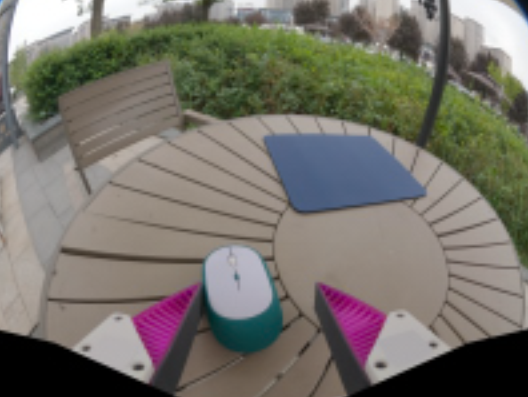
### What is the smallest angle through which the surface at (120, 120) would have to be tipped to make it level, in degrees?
72°

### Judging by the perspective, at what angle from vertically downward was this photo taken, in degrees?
49°

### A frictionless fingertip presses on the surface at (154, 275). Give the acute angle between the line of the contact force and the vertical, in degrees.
0°

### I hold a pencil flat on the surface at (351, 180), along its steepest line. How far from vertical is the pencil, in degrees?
88°

